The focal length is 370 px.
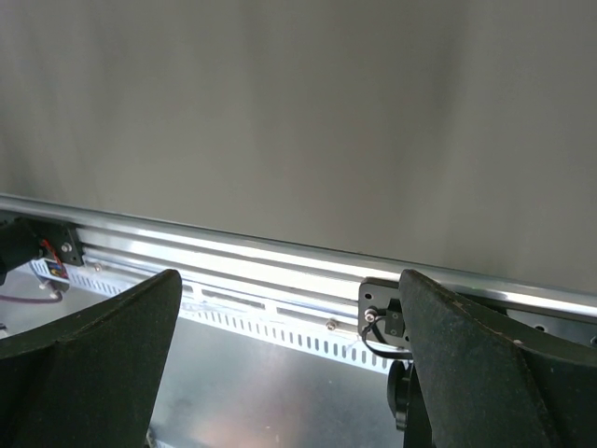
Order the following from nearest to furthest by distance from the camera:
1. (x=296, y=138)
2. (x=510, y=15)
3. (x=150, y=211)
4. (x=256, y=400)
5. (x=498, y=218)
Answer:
1. (x=510, y=15)
2. (x=498, y=218)
3. (x=296, y=138)
4. (x=150, y=211)
5. (x=256, y=400)

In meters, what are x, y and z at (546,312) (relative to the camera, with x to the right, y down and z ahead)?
(0.199, 0.068, 0.291)

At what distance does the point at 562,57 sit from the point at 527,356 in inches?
9.18

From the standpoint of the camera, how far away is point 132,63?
0.353 meters

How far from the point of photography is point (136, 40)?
0.340m

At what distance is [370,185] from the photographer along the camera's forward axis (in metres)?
0.308

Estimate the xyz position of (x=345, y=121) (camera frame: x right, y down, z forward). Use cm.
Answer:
(3.8, -8.5, 29.4)

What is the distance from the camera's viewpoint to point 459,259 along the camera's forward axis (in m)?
0.304

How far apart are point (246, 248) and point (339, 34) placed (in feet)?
0.741

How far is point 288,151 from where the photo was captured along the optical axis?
0.325 metres

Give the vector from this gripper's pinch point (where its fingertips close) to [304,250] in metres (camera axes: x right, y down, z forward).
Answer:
(0.010, 0.003, 0.216)

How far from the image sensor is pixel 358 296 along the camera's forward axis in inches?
13.95

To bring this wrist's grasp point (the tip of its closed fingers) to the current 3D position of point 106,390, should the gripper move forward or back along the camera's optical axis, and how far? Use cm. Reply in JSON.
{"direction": "back", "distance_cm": 5.9}

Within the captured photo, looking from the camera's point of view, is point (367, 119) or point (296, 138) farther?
point (296, 138)

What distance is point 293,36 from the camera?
281 millimetres

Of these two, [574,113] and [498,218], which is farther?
[498,218]

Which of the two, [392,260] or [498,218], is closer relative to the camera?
[498,218]

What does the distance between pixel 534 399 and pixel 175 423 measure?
69.6cm

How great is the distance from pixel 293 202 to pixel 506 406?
0.282 meters

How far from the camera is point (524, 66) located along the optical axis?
23.1 centimetres

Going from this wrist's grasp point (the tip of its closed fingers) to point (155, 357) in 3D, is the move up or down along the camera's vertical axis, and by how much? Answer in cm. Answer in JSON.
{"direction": "down", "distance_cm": 2.3}

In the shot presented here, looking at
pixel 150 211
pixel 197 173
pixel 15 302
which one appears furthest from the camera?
pixel 15 302

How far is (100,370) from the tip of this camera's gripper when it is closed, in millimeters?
77

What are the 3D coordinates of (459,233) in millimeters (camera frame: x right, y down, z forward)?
(130, 5, 295)

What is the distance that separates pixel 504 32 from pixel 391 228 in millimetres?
160

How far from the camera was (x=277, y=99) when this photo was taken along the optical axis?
0.309m

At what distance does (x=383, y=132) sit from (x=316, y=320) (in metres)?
0.214
